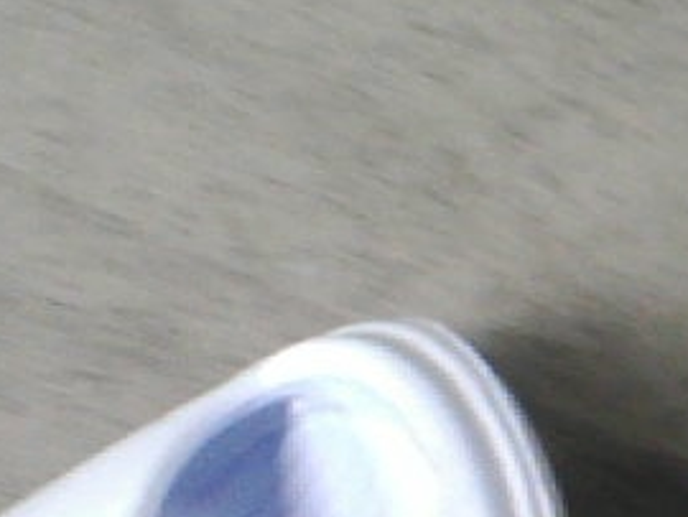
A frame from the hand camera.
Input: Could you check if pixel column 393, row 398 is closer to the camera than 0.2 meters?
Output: yes
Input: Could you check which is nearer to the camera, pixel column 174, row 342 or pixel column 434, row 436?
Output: pixel column 434, row 436
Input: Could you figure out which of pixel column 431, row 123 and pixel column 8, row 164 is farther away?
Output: pixel column 8, row 164
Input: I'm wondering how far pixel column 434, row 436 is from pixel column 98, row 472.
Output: around 0.123 meters
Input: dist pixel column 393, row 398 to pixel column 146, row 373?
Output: around 0.136 meters
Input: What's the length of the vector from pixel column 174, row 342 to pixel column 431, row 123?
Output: around 0.073 meters
